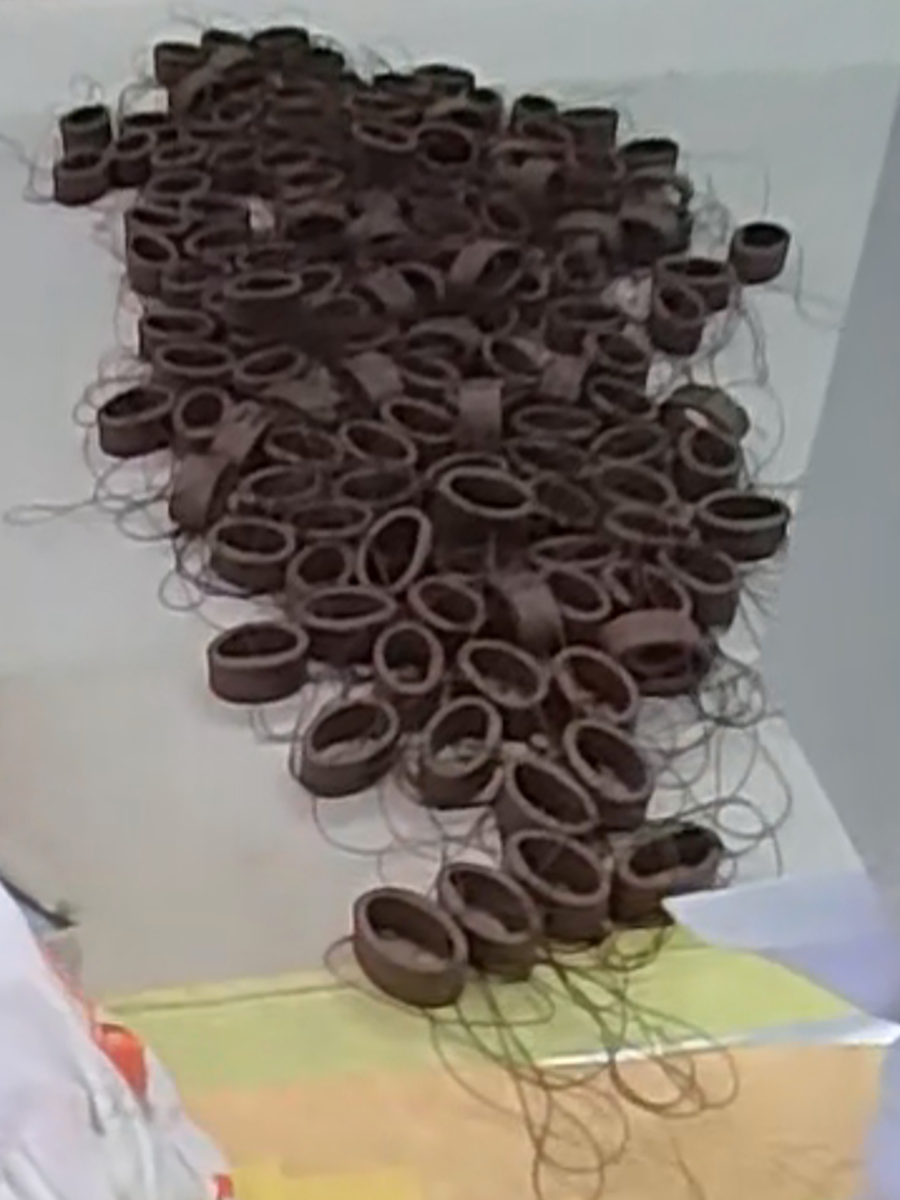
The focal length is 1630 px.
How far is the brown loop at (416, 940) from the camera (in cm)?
27.8
